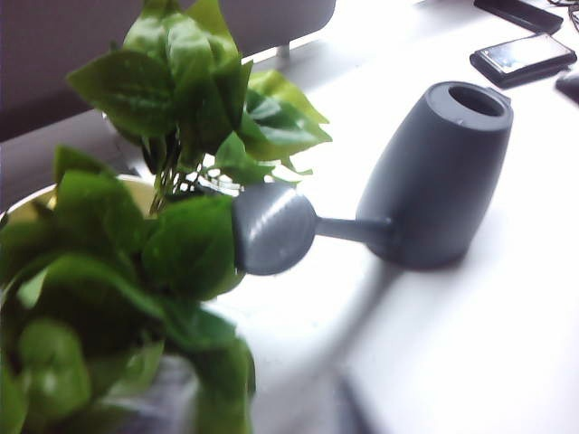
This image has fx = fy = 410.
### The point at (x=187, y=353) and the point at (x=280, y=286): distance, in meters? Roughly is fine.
Around 0.27 m.

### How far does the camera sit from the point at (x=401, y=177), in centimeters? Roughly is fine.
Close to 39 cm.

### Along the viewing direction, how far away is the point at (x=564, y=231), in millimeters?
That's 495 mm.

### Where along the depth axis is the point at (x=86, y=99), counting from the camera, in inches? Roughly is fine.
8 in or so.

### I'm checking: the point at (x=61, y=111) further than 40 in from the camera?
No.

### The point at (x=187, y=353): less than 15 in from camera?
Yes.

